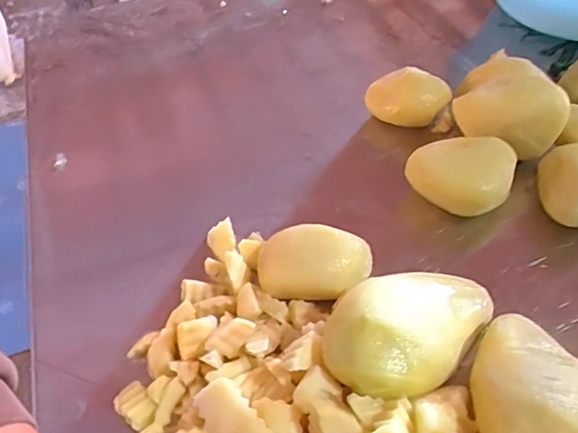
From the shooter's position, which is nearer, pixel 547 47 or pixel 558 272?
pixel 558 272

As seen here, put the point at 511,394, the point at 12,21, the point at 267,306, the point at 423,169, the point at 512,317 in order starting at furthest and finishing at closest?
the point at 12,21 → the point at 423,169 → the point at 267,306 → the point at 512,317 → the point at 511,394

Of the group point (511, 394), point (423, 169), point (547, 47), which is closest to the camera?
point (511, 394)

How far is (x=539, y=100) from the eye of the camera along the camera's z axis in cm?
40.7

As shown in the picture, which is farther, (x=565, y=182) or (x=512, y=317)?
(x=565, y=182)

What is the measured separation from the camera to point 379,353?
0.286 metres

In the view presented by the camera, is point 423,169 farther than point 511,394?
Yes

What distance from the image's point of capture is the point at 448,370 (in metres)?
0.302

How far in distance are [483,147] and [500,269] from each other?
9.5 centimetres

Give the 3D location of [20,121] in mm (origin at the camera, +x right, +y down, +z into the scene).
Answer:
(-904, -318, 1755)

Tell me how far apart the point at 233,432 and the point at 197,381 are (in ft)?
0.188

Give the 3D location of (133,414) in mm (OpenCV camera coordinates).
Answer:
(-96, 122, 322)

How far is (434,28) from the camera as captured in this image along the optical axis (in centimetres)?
128.3

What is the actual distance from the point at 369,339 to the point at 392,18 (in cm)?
129.0

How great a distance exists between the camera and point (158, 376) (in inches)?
13.31

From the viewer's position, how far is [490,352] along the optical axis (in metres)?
0.296

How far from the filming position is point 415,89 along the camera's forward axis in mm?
455

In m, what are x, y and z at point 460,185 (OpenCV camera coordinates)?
(0.127, -0.023, 0.391)

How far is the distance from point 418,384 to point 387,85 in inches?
10.95

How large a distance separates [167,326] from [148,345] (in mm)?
19

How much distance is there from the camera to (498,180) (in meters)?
0.385

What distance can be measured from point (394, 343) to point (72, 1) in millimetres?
1921

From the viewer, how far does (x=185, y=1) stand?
71.2cm
